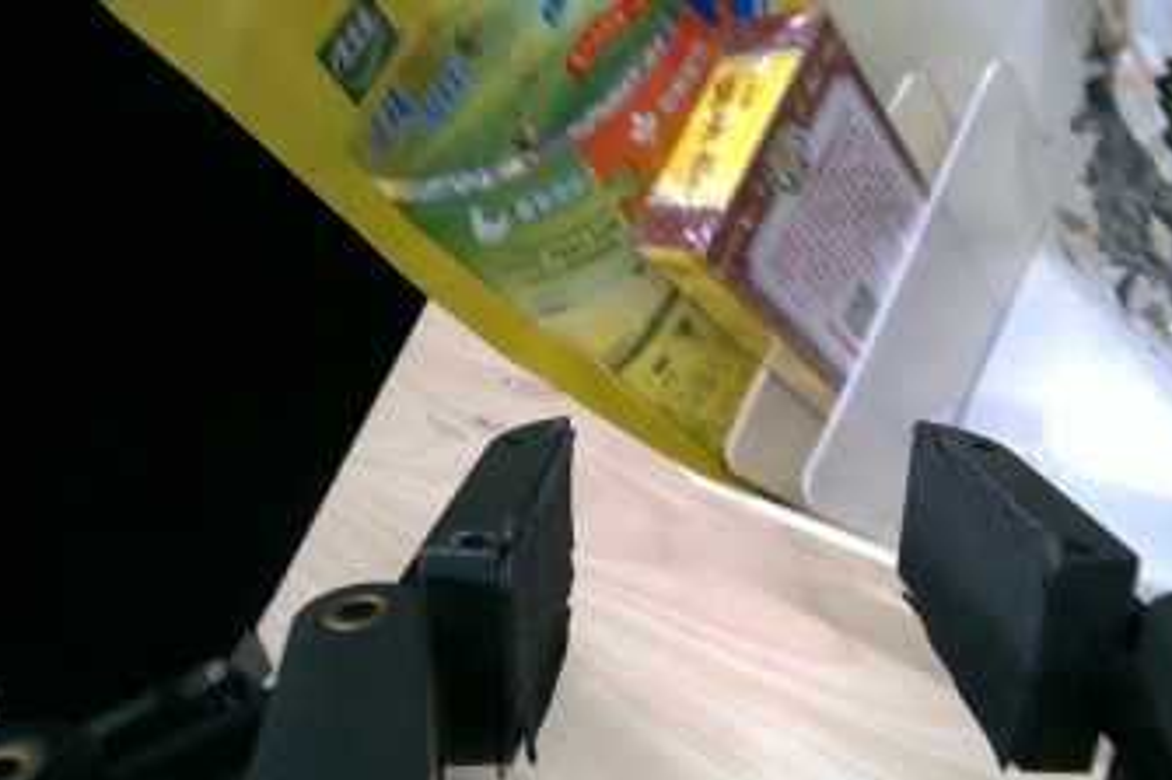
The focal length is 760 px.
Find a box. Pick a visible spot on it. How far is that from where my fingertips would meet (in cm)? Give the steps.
Where the fingertips would meet: at (724, 464), depth ≈ 11.2 cm
Box: at (785, 201), depth ≈ 15.6 cm
Ahead = object depth - fingertip depth = 15.6 - 11.2 = 4.4 cm
Right of the fingertips ≈ 1.6 cm
Down from the fingertips ≈ -5.1 cm
Distance = √(ahead² + right² + down²) = √(4.4² + 1.6² + (-5.1)²) = 6.9 cm
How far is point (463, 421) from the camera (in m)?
0.40
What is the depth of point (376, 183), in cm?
13.2
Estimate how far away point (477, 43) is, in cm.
14.8
